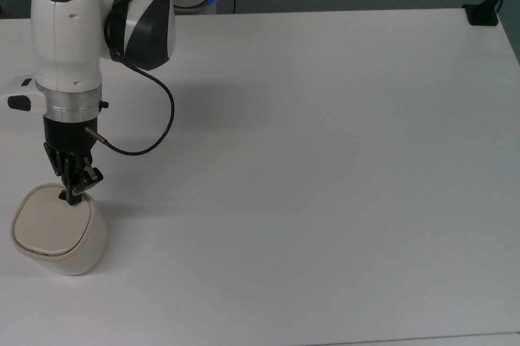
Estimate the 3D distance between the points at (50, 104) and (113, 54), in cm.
11.8
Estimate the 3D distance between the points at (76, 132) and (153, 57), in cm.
15.4
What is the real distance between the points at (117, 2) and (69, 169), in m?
0.26
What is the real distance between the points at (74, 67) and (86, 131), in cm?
10.8
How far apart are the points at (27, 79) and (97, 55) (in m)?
0.12
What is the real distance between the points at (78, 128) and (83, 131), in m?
0.01
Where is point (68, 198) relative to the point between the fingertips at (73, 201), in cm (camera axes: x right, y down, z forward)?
-0.2, -0.5, -1.7
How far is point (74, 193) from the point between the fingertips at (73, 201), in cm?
3.5
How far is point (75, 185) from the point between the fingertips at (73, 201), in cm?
5.4
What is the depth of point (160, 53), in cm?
61.8
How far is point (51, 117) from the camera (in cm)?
58.7
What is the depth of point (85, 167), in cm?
65.1
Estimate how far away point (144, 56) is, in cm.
61.2
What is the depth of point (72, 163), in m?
0.66
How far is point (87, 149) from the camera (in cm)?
64.3
